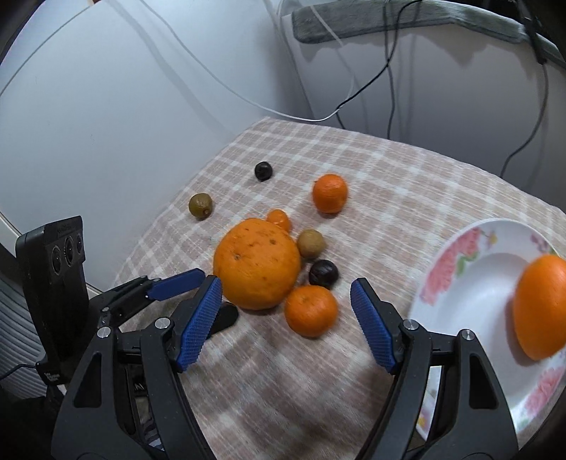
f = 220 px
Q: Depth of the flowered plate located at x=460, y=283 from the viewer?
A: 11.6 centimetres.
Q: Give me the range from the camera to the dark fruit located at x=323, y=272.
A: 16.2 centimetres.
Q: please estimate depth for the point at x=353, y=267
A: 17.5 centimetres.
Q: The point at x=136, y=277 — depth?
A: 25.7 centimetres.
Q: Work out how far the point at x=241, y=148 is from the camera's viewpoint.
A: 35.4 centimetres.
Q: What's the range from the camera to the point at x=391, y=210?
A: 19.2 centimetres.
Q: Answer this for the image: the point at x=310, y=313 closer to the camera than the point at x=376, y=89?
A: Yes.
